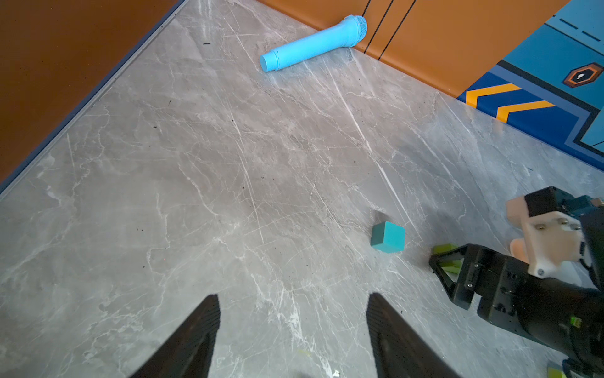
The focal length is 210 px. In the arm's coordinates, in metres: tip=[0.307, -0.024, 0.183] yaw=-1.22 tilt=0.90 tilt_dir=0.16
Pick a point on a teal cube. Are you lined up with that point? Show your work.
Teal cube: at (387, 232)
Spot straight below the gripper: (257, 293)
Gap right in the image: about 0.160 m
Gap up in the image: about 0.065 m
Image right, in the arm's axes = (cos(yaw), sin(yaw)) = (cos(-1.22), sin(-1.22)) = (0.344, -0.939)
Image up, in the arm's axes = (-sin(yaw), cos(yaw)) = (0.939, 0.344)
Move = gap right * image right + gap up * image up = 0.160 * (0.344, -0.939) + 0.065 * (0.939, 0.344) = (0.116, -0.128) m
Target = tip + move = (0.307, -0.024) + (0.116, -0.128) = (0.423, -0.152) m
Distance to move = sqrt(0.116^2 + (-0.128)^2) = 0.173 m
Lined up (within 0.02 m)? 0.173 >= 0.02, so no
